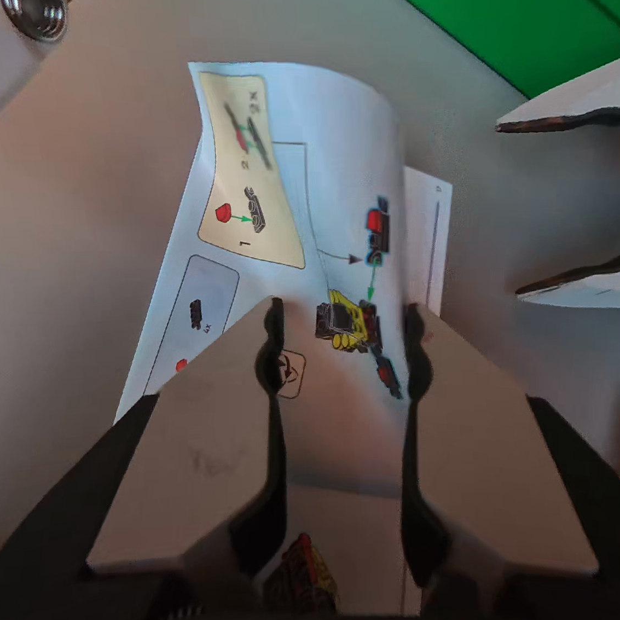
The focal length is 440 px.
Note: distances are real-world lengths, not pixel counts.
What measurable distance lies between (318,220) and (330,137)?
0.087 ft

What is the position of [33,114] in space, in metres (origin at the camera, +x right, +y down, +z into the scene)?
(-0.088, -0.062, 0.158)

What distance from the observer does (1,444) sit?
4.95 inches

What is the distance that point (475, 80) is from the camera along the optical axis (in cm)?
22.0

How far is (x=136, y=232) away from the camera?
0.505 feet

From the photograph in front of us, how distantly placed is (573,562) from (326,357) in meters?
0.103

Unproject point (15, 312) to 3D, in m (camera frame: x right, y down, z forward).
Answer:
(-0.084, 0.002, 0.137)

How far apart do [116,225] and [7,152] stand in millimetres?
38

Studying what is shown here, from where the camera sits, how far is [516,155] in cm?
21.3

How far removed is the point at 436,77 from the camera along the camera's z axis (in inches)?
8.39

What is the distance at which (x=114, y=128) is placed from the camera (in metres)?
0.163

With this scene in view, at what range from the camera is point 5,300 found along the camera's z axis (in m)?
0.138

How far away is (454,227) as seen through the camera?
189 mm

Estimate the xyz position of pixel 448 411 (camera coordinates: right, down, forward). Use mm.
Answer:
(29, 21, 86)

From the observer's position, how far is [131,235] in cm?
15.3

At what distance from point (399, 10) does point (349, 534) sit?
232 mm

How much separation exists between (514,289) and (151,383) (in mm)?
150
